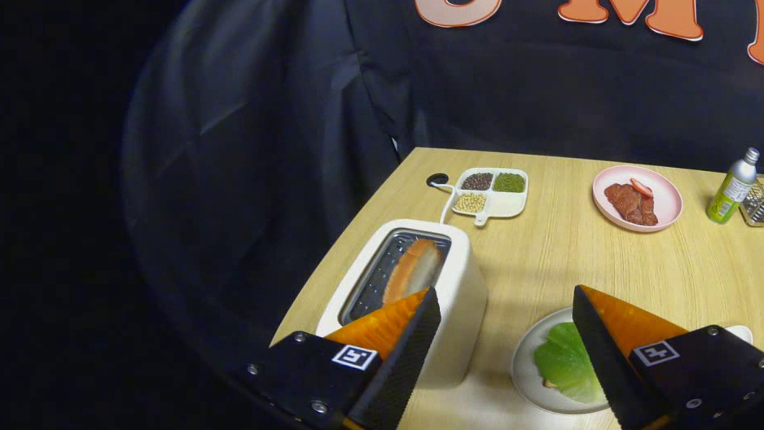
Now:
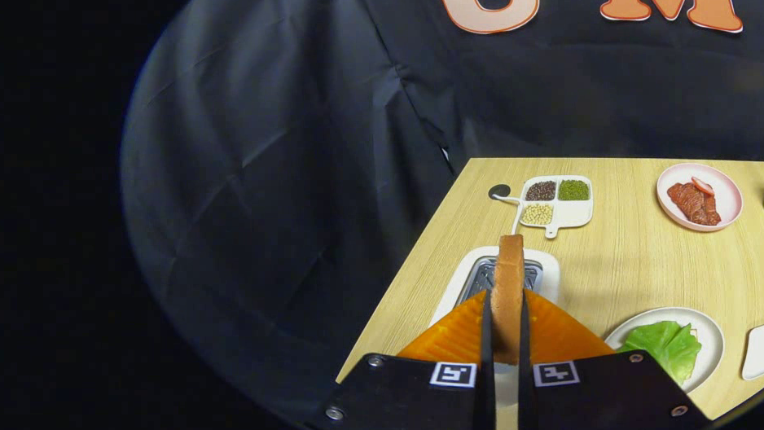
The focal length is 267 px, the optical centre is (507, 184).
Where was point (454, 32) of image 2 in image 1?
[418, 24]
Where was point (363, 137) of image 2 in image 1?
[316, 119]
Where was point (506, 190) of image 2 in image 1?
[444, 178]
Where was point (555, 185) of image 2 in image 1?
[492, 176]
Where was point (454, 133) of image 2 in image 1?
[405, 122]
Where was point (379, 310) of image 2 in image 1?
[307, 286]
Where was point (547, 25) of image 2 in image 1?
[506, 23]
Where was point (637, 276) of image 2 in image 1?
[565, 270]
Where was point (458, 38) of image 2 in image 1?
[422, 30]
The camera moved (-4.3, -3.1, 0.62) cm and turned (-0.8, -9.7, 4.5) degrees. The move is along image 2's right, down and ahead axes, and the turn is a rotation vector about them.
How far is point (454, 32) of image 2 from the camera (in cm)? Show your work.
Match in image 1: (418, 24)
Lens distortion: too large to triangulate
Estimated depth ≈ 68.1 cm
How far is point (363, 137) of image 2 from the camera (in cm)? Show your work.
Match in image 1: (316, 119)
Lens distortion: too large to triangulate
Estimated depth ≈ 76.0 cm
